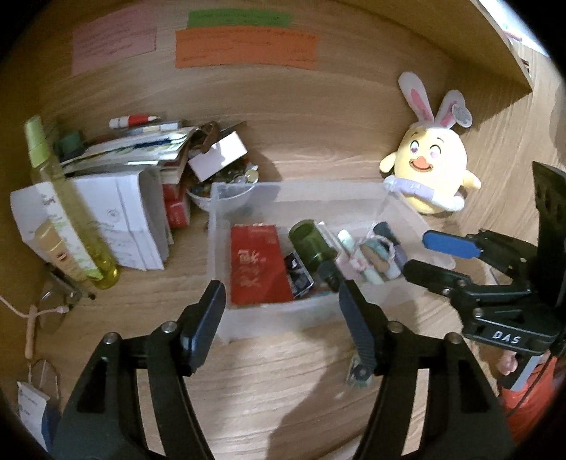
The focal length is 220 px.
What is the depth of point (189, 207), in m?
0.30
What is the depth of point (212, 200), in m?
0.22
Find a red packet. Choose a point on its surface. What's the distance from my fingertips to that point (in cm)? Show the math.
Where the fingertips would meet: at (282, 285), depth ≈ 13.1 cm
Red packet: at (258, 278), depth ≈ 20.3 cm
Ahead = object depth − fingertip depth = 20.3 − 13.1 = 7.2 cm
Right of the fingertips ≈ -2.3 cm
Down from the fingertips ≈ 1.3 cm
Straight-line distance = √(ahead² + right² + down²) = √(7.2² + (-2.3)² + 1.3²) = 7.7 cm
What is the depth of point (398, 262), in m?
0.27
